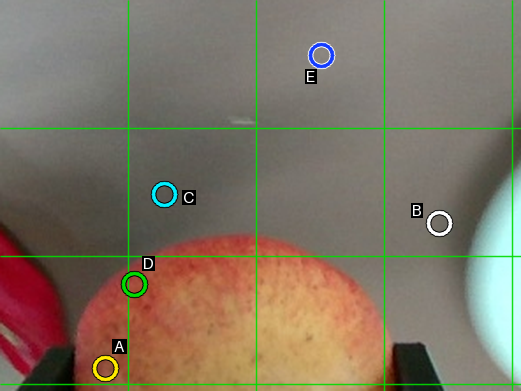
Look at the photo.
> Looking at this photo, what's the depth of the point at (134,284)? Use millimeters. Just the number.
147
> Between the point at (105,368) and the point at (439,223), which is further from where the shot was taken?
point at (439,223)
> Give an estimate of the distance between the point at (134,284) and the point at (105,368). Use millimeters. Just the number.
19
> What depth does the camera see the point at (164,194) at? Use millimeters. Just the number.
346
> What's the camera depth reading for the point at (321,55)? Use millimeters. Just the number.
287
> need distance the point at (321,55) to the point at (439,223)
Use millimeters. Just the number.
104
